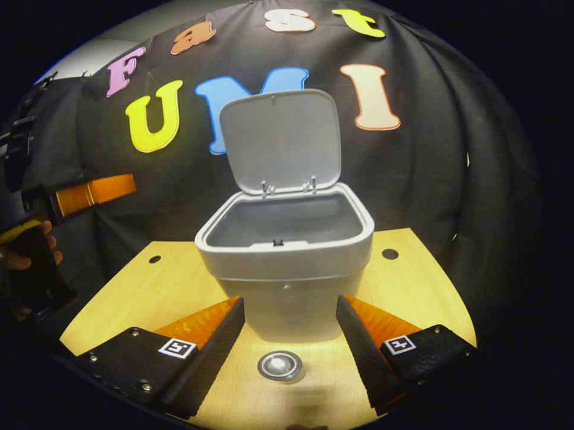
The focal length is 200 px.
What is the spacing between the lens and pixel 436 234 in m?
0.622

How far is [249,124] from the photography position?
0.863 ft

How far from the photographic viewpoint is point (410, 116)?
1.451 feet

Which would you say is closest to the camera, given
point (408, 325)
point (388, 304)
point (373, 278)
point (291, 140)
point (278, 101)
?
point (408, 325)

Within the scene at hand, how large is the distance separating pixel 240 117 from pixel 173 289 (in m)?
0.512

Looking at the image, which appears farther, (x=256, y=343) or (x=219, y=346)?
(x=256, y=343)

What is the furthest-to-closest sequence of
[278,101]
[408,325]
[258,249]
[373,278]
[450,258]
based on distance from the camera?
[450,258] > [373,278] > [278,101] > [258,249] > [408,325]

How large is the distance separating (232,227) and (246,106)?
8.66 inches

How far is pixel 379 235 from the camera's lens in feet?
2.041

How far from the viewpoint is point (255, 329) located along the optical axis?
0.267m

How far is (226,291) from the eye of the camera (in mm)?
206

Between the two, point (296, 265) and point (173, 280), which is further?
point (173, 280)

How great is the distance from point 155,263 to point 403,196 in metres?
0.913

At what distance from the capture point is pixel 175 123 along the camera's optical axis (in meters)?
0.480

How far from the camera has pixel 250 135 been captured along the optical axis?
0.904ft

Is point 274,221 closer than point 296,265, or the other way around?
point 296,265

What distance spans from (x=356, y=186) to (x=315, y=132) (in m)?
0.342

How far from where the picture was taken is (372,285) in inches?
16.23

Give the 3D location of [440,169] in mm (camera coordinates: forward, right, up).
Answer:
(507, 548, 190)

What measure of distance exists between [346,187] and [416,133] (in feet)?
1.447

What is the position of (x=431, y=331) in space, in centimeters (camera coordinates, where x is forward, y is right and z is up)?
(6.0, 7.7, -7.0)

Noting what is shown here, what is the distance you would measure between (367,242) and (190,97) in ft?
2.143

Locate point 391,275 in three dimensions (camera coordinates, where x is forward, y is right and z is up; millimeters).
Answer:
(434, 280, -181)
